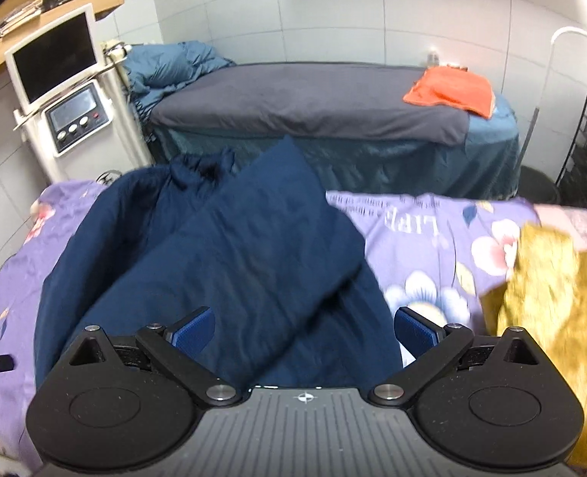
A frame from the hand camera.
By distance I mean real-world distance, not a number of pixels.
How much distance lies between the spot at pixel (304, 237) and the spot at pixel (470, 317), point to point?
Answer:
23.3 centimeters
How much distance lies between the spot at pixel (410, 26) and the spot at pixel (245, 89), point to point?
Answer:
78.5 centimeters
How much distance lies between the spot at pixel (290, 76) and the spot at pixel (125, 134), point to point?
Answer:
66.6 centimeters
